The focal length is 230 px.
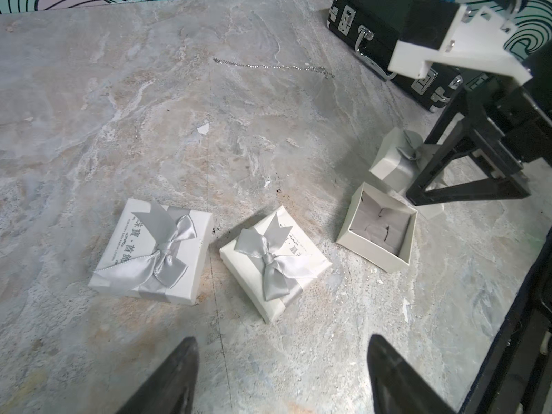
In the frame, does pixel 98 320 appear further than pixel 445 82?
No

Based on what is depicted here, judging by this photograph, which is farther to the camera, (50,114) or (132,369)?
(50,114)

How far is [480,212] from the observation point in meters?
0.330

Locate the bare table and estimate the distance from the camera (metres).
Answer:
(99, 108), 0.297 metres

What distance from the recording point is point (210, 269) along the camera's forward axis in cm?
22.9

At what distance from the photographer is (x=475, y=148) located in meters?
0.173

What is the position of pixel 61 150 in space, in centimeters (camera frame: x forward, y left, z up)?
(26.2, 23.4, 5.8)

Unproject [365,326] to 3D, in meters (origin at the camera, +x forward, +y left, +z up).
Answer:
(0.228, -0.090, -0.112)

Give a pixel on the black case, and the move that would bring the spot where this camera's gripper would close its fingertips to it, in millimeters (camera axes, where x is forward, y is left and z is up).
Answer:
(378, 43), offset (344, -192, 342)

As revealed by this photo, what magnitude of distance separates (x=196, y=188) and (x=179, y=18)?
1.111ft

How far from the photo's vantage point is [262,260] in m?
0.200

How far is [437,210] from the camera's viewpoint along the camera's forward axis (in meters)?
0.257

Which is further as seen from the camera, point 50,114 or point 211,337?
point 50,114

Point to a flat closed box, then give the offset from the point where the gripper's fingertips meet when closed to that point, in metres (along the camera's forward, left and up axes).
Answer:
[150,247], offset (0.098, 0.104, 0.021)

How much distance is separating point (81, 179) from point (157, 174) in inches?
2.85

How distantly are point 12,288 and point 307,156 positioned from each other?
1.034 ft

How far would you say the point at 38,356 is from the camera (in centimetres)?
17.8

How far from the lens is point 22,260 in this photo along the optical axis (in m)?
0.206

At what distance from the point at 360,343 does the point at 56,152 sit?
1.207ft

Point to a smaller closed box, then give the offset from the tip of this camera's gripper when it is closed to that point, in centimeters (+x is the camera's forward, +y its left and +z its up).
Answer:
[274,262], offset (10.5, 0.4, 0.8)

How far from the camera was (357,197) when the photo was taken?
273 millimetres

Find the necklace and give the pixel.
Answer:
(270, 66)
